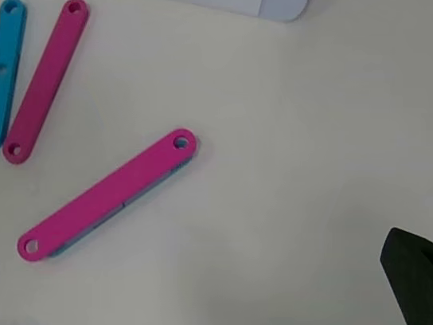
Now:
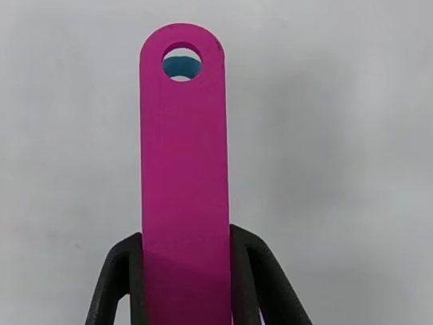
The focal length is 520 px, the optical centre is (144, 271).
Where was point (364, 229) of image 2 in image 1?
[235, 254]
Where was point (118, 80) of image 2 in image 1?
[139, 141]
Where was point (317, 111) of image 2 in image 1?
[233, 186]
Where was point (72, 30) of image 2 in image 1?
[125, 111]
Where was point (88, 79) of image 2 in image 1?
[124, 137]
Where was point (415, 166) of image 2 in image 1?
[275, 229]
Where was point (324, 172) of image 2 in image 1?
[225, 218]
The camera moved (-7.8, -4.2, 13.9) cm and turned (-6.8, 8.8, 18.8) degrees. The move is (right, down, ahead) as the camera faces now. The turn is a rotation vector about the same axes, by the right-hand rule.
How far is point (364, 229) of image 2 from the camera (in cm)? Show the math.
Match in image 1: (235, 254)
Lens distortion: small
Corrected for the turn = (235, 254) rotated by (6.8, -8.8, -18.8) degrees = (136, 178)
Disparity in x = 136 - 364 = -228 px
Pixels from centre = 136 - 144 = -8 px
Depth = (focal length × move right - pixels from centre × move ahead) / disparity = (520 × (-7.8) - (-8) × 13.9) / (-228) = (-4056 - (-111.2)) / (-228) = -3944.8 / (-228) = 17.3 cm
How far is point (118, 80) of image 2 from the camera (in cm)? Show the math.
Match in image 1: (139, 141)
Lens distortion: small
Corrected for the turn = (139, 141) rotated by (6.8, -8.8, -18.8) degrees = (3, 93)
Disparity in x = 3 - 118 = -115 px
Pixels from centre = 3 - 144 = -141 px
Depth = (focal length × move right - pixels from centre × move ahead) / disparity = (520 × (-7.8) - (-141) × 13.9) / (-115) = (-4056 - (-1959.9)) / (-115) = -2096.1 / (-115) = 18.2 cm
